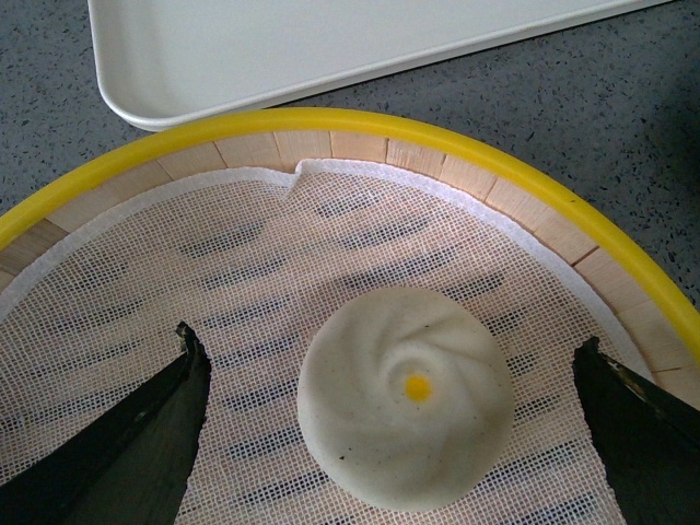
- Planning a pinch grasp on the cream-white bun at pixel (x=405, y=401): how wide is it (metres)?
- 0.052 meters
